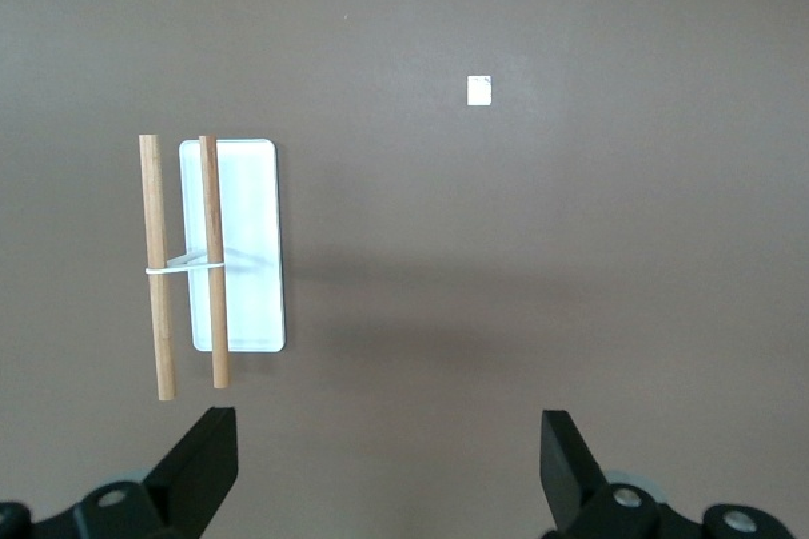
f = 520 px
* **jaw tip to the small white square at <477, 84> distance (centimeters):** 43.9
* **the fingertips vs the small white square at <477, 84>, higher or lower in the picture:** lower
